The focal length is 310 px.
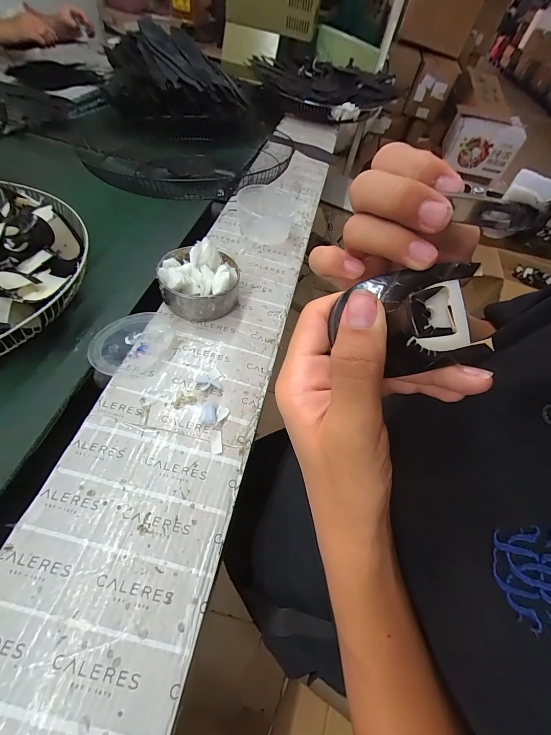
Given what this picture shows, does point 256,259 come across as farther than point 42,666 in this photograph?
Yes

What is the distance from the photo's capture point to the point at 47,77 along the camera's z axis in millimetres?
1020

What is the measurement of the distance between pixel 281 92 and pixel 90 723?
1471 mm

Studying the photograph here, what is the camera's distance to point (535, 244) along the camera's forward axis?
83.74 inches

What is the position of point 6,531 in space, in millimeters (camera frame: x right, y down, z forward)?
(-255, 156, 295)

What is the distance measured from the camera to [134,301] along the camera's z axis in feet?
1.70

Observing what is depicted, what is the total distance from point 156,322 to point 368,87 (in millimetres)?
1247

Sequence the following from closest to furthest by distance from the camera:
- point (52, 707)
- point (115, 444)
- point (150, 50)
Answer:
point (52, 707) < point (115, 444) < point (150, 50)

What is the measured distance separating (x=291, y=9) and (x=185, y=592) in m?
1.84

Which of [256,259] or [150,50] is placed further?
[150,50]

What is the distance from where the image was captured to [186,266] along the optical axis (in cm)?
46.4

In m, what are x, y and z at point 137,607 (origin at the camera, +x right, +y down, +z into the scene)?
(-0.121, 0.212, 0.274)

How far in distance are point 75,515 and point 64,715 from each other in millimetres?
142

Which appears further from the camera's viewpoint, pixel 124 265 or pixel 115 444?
pixel 124 265

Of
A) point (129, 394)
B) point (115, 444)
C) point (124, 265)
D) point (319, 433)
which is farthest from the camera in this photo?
point (124, 265)

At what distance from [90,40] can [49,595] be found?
5.305ft

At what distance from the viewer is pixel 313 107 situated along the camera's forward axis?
1001mm

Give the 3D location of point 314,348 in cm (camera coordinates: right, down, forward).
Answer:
(1.9, -1.0, 15.6)

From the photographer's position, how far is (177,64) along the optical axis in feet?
3.00

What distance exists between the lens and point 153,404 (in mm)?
390

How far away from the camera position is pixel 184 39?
97.9 centimetres

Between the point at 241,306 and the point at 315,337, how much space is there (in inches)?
14.58

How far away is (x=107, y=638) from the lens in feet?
0.85
